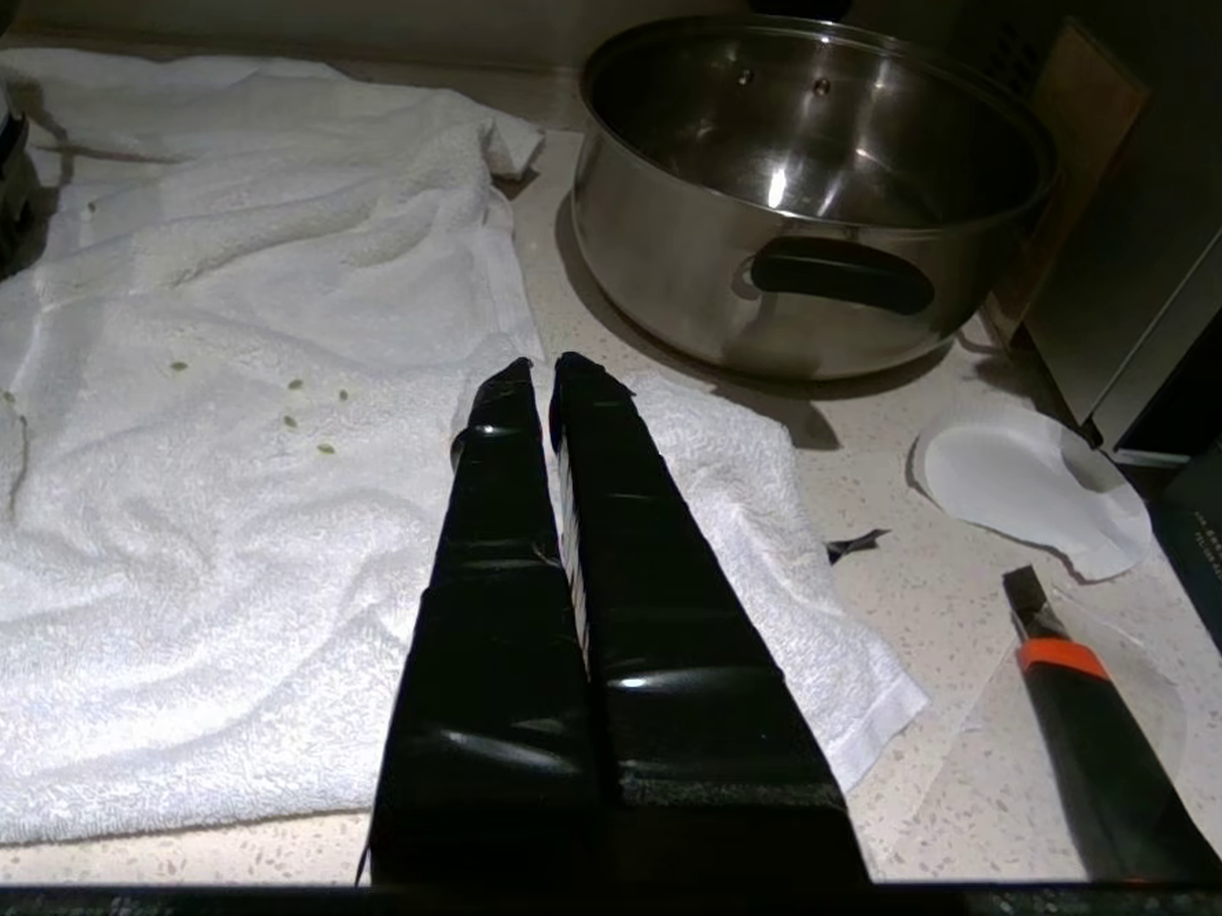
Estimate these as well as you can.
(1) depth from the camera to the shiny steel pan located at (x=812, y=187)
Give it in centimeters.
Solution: I'd estimate 57.6 centimeters.
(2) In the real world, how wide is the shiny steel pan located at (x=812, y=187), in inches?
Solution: The shiny steel pan located at (x=812, y=187): about 9.0 inches.
